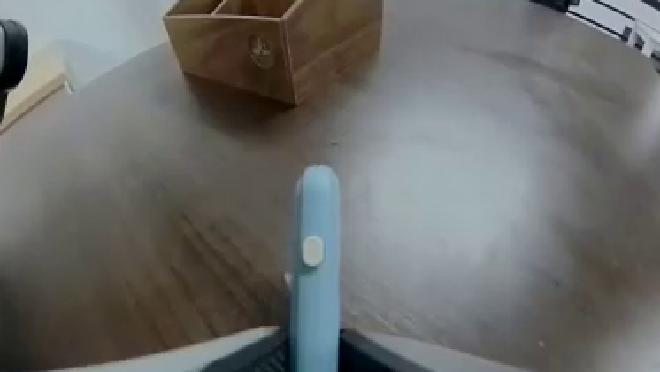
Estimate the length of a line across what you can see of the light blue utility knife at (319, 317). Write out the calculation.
Real size ≈ 1.7 cm
Edges: (289, 317), (340, 317)
Size in pixels = 340 − 289 = 51 px
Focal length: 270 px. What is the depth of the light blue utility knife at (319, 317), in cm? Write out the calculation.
Distance from the camera = focal length × real size ÷ size in pixels = 270 × 1.7 ÷ 51 = 9.0 cm
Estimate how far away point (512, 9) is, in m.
0.47
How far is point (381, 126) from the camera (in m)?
0.20
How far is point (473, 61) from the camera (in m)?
0.27
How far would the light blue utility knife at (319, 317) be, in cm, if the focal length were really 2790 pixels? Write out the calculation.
Distance from the camera = focal length × real size ÷ size in pixels = 2790 × 1.7 ÷ 51 = 93.0 cm
